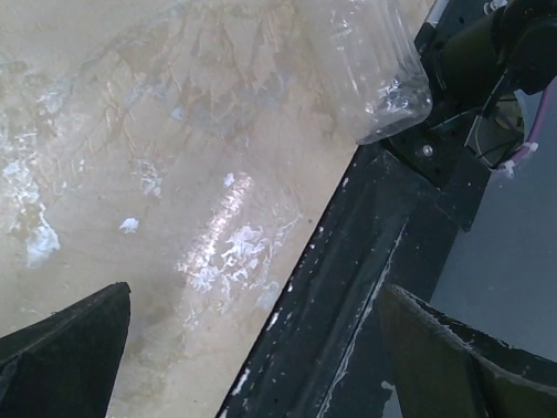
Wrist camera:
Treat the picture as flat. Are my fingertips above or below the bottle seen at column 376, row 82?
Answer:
below
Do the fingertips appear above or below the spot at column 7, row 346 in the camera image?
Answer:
above
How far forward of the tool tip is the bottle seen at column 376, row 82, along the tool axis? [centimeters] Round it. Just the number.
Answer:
19
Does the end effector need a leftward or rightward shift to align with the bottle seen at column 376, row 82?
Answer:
right
